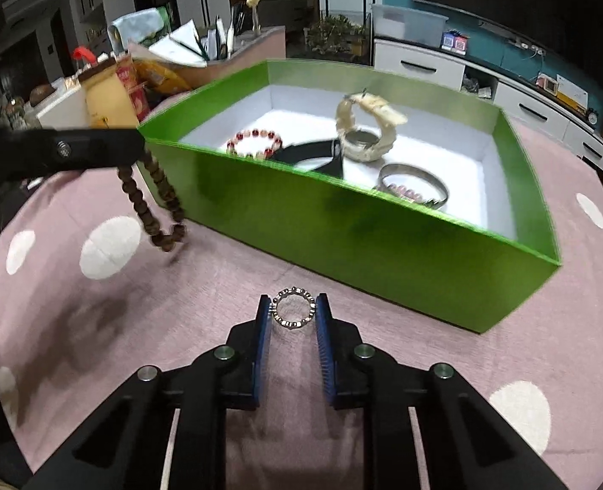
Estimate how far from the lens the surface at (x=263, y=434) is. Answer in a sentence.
The depth of the surface at (x=263, y=434) is 10.4 cm.
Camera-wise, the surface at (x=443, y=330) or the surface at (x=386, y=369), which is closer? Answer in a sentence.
Of the surface at (x=443, y=330) and the surface at (x=386, y=369), the shallower in depth is the surface at (x=386, y=369).
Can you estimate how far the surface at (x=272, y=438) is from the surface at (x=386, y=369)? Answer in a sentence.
The real-world distance between the surface at (x=386, y=369) and the surface at (x=272, y=438) is approximately 7.7 cm.
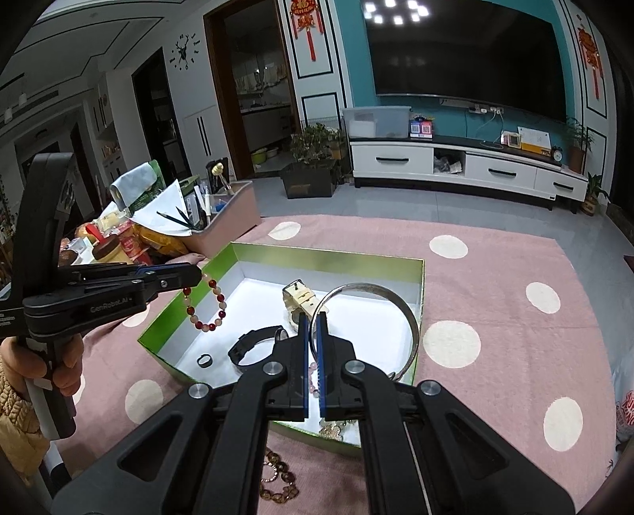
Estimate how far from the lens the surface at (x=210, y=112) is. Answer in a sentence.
The depth of the surface at (x=210, y=112) is 218.8 cm.
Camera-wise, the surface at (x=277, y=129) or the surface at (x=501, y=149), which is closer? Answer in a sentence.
Of the surface at (x=277, y=129) and the surface at (x=501, y=149), the shallower in depth is the surface at (x=501, y=149).
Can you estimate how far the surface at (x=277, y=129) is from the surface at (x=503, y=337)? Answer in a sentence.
The real-world distance between the surface at (x=503, y=337) and the surface at (x=277, y=129) is approximately 378.4 cm.
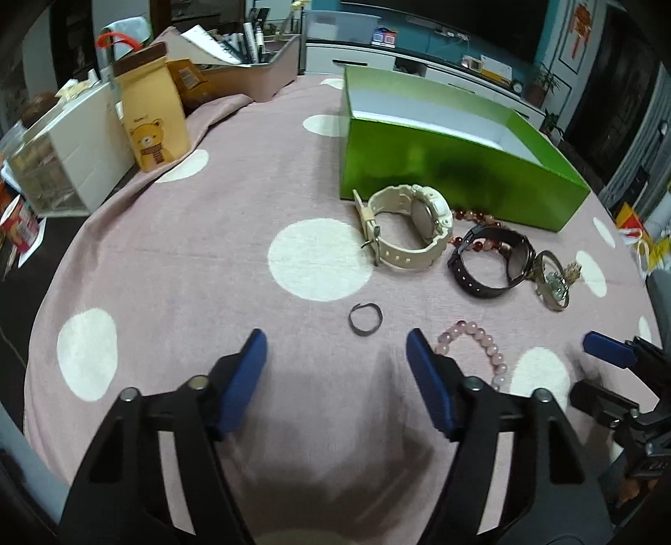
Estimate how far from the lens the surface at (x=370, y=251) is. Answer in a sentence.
The depth of the surface at (x=370, y=251) is 18.1 cm.
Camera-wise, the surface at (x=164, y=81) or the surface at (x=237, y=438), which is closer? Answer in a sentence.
Of the surface at (x=164, y=81) and the surface at (x=237, y=438), the shallower in depth is the surface at (x=237, y=438).
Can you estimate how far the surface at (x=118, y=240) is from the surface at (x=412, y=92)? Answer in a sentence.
The real-world distance between the surface at (x=412, y=92) and the surface at (x=118, y=240) is approximately 39.0 cm.
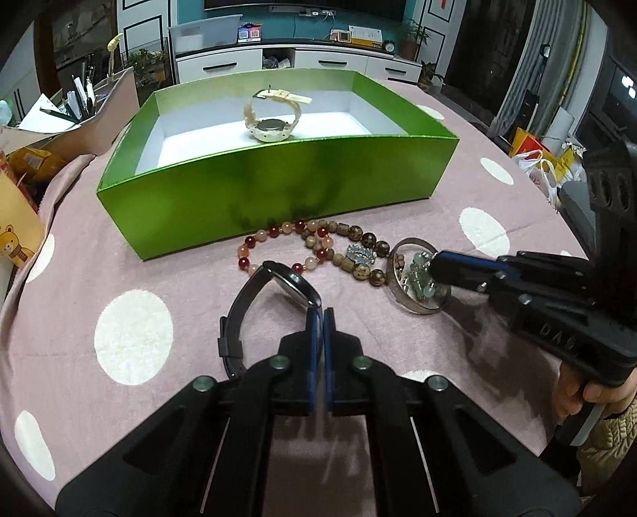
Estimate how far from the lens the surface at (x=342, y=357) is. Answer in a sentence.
The depth of the surface at (x=342, y=357) is 8.6 cm.
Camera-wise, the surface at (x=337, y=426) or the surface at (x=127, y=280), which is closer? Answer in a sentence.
Of the surface at (x=337, y=426) and the surface at (x=127, y=280), the shallower in depth is the surface at (x=337, y=426).
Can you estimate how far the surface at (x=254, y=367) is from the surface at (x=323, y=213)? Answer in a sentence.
The real-world distance between the surface at (x=323, y=213) and the surface at (x=254, y=367) is approximately 14.0 cm.
